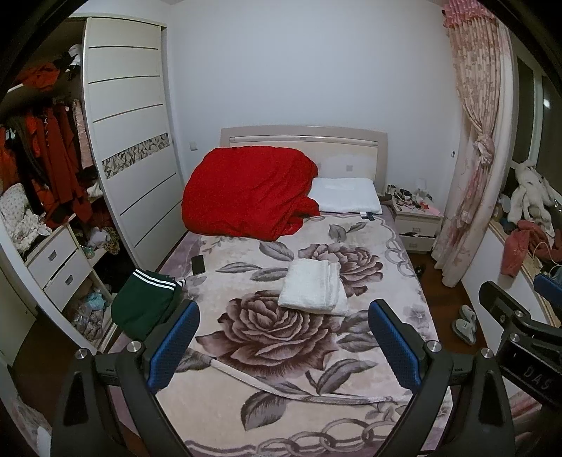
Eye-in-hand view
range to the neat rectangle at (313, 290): 0.78 metres
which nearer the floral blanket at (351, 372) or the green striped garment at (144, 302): The floral blanket
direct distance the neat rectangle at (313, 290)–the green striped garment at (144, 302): 0.68 metres
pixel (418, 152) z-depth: 1.37 metres
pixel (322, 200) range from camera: 1.41 metres
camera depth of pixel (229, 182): 1.22 metres
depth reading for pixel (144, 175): 1.24 metres
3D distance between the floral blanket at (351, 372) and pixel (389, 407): 0.18 metres
